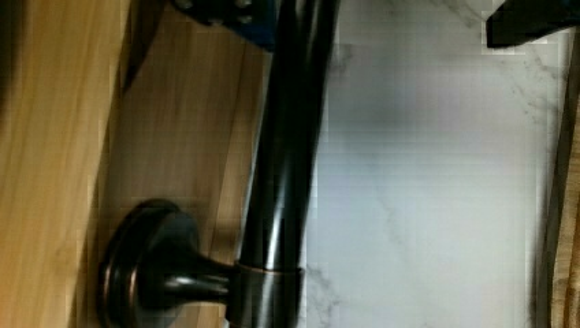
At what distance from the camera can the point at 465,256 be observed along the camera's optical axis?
0.211 meters

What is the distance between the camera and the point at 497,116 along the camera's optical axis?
0.215m

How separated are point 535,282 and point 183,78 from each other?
18.6 cm

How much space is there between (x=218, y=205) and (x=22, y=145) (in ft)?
0.349

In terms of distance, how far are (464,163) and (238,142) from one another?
0.118 metres

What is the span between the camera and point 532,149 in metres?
0.209

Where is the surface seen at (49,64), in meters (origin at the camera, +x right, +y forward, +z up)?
(-0.070, 0.120, 0.027)

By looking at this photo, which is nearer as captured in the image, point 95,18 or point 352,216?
point 95,18

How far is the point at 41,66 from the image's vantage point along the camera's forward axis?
0.395 feet

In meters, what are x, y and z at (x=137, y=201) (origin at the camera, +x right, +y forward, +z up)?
(-0.055, 0.147, -0.015)

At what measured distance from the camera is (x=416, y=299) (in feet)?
0.704

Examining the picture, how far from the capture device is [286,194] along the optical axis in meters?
0.145

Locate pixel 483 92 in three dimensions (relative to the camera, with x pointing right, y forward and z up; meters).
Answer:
(0.096, 0.218, 0.035)

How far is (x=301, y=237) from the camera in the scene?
0.148 m

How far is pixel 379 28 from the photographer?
23.4 cm

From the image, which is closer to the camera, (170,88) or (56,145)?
(56,145)

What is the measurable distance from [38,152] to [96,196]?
21 mm

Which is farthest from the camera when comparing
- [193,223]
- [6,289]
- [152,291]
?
[193,223]

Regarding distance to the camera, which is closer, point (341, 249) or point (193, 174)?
point (193, 174)

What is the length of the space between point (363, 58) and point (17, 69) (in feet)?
0.545

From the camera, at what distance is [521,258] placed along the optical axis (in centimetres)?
20.5

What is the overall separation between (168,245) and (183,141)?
0.149 feet

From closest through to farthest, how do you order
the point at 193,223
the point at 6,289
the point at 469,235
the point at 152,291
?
the point at 6,289, the point at 152,291, the point at 193,223, the point at 469,235
